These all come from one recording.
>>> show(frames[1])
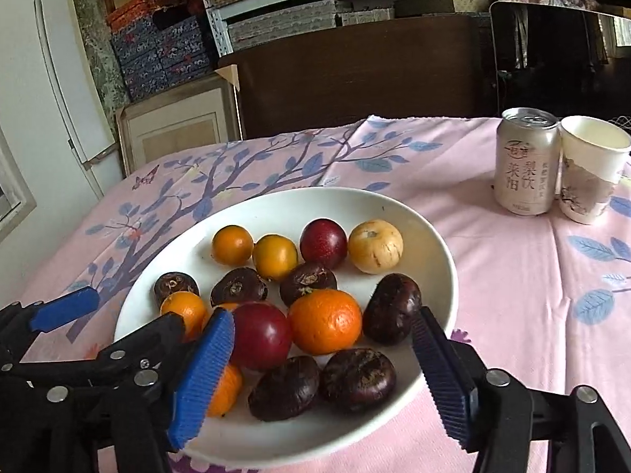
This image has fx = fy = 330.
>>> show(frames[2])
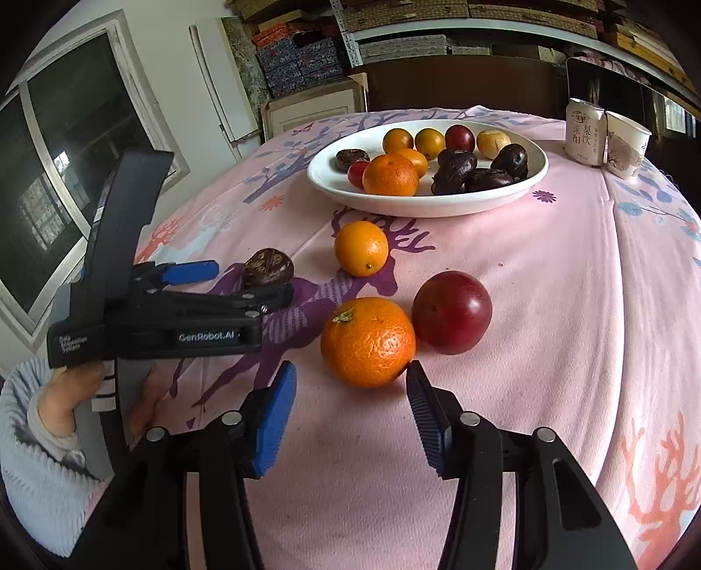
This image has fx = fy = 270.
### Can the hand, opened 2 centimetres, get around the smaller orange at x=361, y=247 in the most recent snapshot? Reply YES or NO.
NO

